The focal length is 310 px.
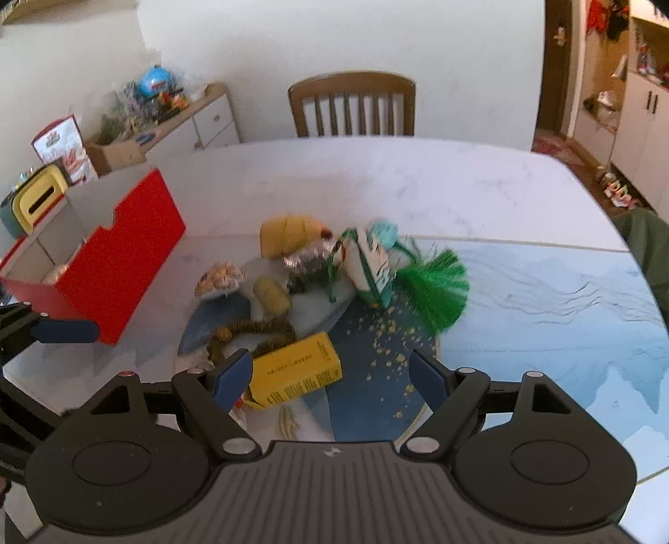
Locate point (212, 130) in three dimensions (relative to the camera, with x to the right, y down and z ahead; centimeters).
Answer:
(-44.4, -55.2, 100.7)

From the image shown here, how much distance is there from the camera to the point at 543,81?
1876mm

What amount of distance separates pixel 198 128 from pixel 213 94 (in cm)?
21.7

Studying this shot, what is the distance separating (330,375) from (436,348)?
93 mm

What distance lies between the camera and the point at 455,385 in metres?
0.09

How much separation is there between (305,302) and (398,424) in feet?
0.47

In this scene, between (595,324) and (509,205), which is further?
(509,205)

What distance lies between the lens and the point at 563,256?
29.8cm

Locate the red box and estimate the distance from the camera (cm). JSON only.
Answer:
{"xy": [121, 255], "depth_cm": 29.7}

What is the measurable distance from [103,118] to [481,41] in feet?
4.39

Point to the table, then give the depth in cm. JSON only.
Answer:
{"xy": [418, 184], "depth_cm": 42.0}

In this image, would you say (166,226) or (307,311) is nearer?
(307,311)

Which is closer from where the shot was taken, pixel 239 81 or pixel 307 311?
pixel 307 311

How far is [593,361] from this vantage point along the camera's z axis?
20.9cm

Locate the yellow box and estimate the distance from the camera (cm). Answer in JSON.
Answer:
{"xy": [294, 370], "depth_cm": 21.9}

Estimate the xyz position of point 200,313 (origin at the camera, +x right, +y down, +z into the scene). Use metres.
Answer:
(-0.137, 0.036, 0.307)

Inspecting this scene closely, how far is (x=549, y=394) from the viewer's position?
0.232ft

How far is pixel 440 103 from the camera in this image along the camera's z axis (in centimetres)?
101.8

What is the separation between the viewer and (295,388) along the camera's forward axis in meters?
0.22

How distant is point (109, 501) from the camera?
0.107 ft
